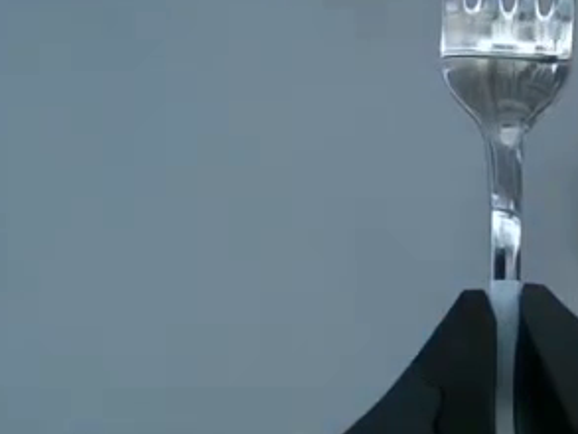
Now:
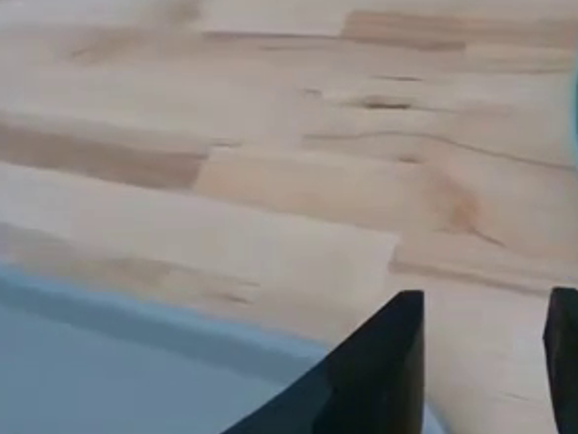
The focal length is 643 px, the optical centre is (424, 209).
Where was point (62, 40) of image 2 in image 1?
out of view
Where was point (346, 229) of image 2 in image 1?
out of view
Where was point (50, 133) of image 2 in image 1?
out of view
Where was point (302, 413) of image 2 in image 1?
on the gripper
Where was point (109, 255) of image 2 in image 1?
out of view
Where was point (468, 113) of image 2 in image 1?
out of view
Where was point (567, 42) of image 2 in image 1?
out of view
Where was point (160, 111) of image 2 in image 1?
out of view
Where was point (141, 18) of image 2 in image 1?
out of view
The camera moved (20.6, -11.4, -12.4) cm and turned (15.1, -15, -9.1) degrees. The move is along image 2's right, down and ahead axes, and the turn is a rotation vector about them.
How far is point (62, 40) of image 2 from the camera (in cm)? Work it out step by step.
Same point in image 1: out of view, so can't triangulate
Estimated depth ≈ 52.6 cm
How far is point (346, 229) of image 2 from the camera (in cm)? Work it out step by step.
Same point in image 1: out of view, so can't triangulate
Estimated depth ≈ 35.8 cm
